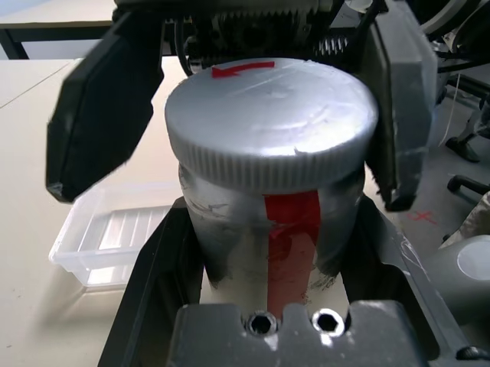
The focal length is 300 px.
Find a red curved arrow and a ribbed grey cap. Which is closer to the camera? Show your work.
Red curved arrow: pixel (232, 72), depth ≈ 9.7 cm
Ribbed grey cap: pixel (285, 128), depth ≈ 7.4 cm
Depths: 7.4 < 9.7
Closer: ribbed grey cap
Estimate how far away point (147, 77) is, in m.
0.110
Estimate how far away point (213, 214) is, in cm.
8.5
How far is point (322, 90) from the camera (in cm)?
8.7
